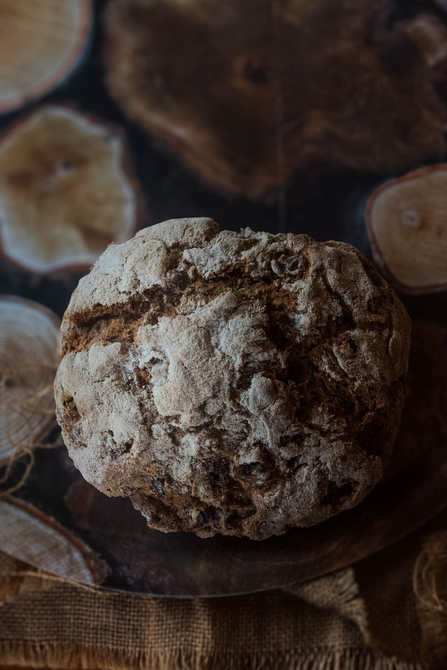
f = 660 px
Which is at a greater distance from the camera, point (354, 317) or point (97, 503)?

point (97, 503)

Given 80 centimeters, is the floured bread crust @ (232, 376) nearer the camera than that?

yes

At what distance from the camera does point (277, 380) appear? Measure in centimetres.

33.2

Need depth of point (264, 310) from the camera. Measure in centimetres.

33.7

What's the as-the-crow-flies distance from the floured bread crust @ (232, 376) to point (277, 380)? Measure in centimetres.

2.3

